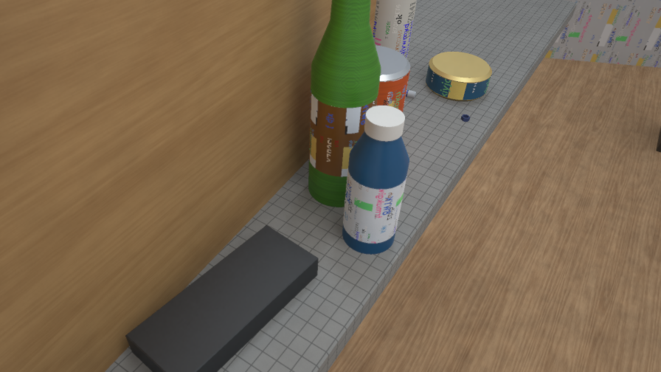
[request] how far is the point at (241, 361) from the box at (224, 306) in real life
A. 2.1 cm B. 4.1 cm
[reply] B.
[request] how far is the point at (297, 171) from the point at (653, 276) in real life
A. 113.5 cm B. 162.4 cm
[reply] B.
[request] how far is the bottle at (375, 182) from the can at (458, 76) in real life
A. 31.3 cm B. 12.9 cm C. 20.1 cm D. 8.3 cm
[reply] A.
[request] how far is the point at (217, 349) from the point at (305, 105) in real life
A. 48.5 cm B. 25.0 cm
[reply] B.
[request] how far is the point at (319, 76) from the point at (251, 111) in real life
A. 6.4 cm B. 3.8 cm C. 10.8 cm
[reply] A.
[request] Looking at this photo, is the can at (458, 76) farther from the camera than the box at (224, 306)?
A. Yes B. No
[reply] A.
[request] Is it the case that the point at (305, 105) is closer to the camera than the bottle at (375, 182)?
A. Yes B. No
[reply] B.
